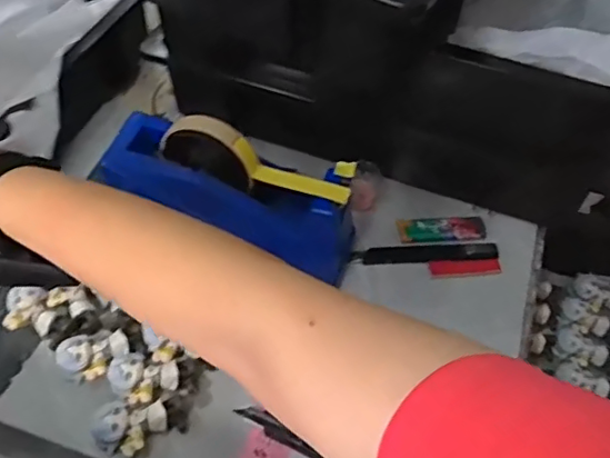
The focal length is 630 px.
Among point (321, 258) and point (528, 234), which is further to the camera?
point (528, 234)

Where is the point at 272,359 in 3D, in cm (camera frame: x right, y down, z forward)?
(-1.5, 6.3, 30.7)

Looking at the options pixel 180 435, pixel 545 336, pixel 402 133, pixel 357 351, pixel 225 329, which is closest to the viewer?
pixel 357 351

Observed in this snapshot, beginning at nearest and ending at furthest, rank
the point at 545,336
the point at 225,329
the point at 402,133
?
1. the point at 225,329
2. the point at 402,133
3. the point at 545,336

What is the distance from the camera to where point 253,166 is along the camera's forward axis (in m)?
0.49

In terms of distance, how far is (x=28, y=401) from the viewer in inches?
19.15

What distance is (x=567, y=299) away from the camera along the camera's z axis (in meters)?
0.63

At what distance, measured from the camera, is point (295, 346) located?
0.30 m

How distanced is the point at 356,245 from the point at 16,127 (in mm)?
307

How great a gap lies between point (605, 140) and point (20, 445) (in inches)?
17.70

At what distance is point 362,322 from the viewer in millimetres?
300

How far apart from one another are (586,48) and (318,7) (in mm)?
180

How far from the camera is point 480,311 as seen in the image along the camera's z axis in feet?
1.73

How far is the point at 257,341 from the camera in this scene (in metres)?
0.31

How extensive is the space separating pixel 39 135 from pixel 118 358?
203 millimetres

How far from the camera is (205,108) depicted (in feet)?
2.06

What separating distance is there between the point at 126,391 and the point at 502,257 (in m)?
0.33

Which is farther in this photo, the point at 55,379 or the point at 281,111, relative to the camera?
the point at 281,111

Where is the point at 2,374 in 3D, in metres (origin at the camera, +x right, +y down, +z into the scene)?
(-0.233, 0.111, 0.501)

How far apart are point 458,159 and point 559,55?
155 mm

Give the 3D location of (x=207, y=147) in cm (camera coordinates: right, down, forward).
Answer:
(-7.8, -6.6, 50.4)

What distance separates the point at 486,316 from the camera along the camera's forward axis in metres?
0.53

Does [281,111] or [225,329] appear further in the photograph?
[281,111]
